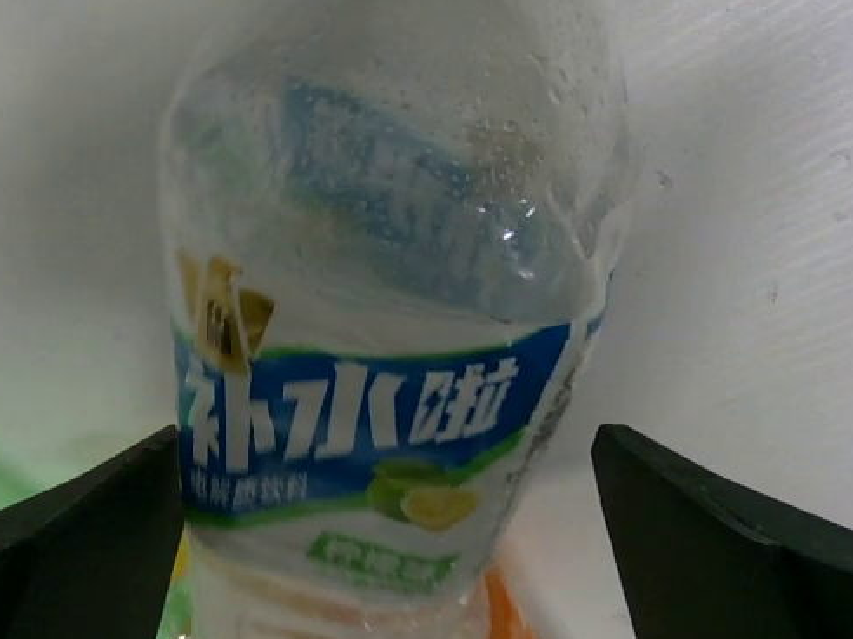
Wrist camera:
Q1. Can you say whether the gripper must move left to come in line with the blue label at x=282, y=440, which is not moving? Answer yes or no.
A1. yes

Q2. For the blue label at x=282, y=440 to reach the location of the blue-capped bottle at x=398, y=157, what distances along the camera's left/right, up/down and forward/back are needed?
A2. 0.017 m to the right, then 0.037 m up, then 0.019 m back

